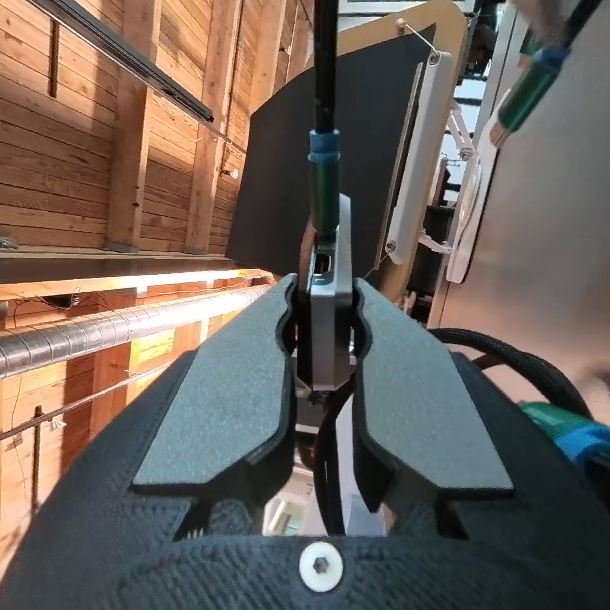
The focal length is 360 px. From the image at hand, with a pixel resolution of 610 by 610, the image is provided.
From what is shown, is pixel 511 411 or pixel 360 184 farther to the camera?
pixel 360 184

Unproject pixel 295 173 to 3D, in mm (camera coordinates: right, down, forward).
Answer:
(-12, -191, 531)

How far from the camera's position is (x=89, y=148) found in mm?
3095

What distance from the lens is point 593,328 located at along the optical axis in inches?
5.46

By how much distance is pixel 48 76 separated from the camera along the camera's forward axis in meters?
2.668

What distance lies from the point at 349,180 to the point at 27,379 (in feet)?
11.152

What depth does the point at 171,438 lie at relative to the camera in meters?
0.073

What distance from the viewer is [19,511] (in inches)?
123.09

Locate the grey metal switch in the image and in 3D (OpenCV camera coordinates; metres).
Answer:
[326,322], at (0.007, 0.005, 0.112)

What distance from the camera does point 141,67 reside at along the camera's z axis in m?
2.872

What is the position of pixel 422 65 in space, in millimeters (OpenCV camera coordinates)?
(123, -248, 374)

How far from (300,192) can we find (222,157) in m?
5.017

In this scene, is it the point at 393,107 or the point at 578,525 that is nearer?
the point at 578,525

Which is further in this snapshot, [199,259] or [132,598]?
[199,259]

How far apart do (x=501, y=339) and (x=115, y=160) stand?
12.397 ft

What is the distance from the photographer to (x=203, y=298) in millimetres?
3803

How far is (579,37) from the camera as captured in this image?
0.749 ft

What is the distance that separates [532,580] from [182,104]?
13.338 ft
